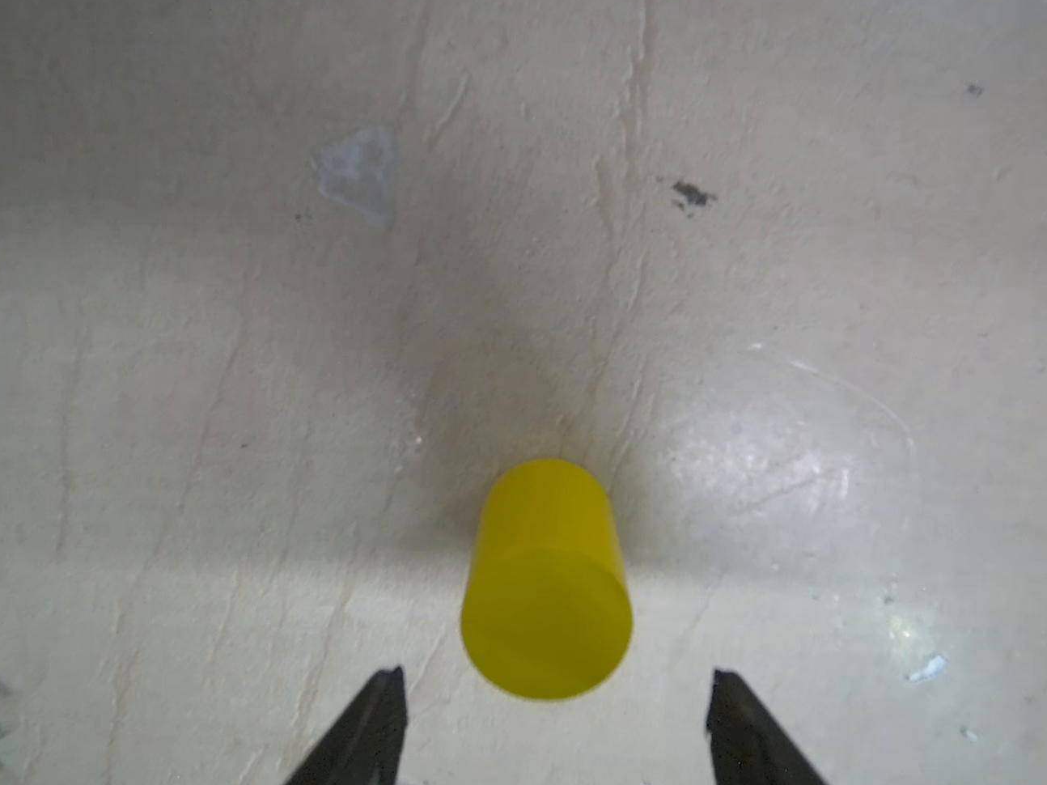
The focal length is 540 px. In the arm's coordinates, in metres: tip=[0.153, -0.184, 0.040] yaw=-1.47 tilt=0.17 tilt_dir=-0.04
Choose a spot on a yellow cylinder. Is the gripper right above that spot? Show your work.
Yellow cylinder: at (548, 603)
Going straight down, the gripper lands at: (553, 656)
Offset right in the picture ≈ -0.001 m
Offset up in the picture ≈ 0.011 m
Picture right, in the arm's axes = (cos(yaw), sin(yaw)) = (cos(-1.47), sin(-1.47)) = (0.101, -0.995)
Picture up, in the arm's axes = (-sin(yaw), cos(yaw)) = (0.995, 0.101)
Move = offset right · picture right + offset up · picture up = -0.001 · (0.101, -0.995) + 0.011 · (0.995, 0.101) = (0.011, 0.002) m
New position = tip + move = (0.153, -0.184) + (0.011, 0.002) = (0.164, -0.182) m
Distance to move = √(0.011² + 0.002²) = 0.011 m
Lined up (within 0.02 m)? 0.011 < 0.02, so yes
